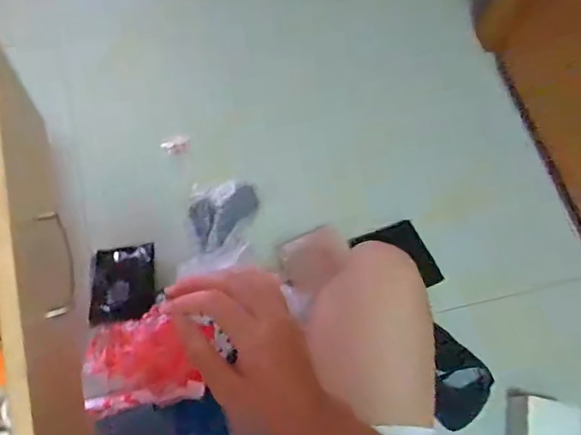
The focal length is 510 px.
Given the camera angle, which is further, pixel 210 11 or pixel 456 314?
pixel 210 11

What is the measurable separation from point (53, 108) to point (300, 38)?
1047mm

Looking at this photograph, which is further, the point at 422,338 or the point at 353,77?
the point at 353,77

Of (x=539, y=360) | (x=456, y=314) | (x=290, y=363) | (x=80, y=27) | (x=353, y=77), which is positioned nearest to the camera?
(x=290, y=363)

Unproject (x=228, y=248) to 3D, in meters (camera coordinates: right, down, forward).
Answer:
(-0.111, 0.055, 0.877)

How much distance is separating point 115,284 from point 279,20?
29.48 inches

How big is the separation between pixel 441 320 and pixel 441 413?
0.216m

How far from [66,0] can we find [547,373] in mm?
1700

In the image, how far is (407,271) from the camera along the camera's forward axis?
0.626 meters

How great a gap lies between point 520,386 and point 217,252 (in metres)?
0.577

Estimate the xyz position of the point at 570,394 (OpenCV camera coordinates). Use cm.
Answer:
(43.5, 28.0, 83.4)

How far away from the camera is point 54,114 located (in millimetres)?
1802

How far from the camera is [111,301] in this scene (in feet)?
2.907

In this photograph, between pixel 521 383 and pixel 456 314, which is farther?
pixel 456 314

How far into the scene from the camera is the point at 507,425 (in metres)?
0.827

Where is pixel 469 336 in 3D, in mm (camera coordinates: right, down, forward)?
(341, 232, 1013)

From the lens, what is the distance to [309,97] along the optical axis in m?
1.320

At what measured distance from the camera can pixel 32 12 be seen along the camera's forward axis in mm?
1689

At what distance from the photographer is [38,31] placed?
1.726 meters

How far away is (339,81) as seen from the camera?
3.926 feet

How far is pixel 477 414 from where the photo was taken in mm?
859

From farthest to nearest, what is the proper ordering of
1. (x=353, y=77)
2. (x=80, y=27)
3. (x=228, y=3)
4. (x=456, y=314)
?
(x=80, y=27)
(x=228, y=3)
(x=353, y=77)
(x=456, y=314)

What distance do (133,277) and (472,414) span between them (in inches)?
24.71
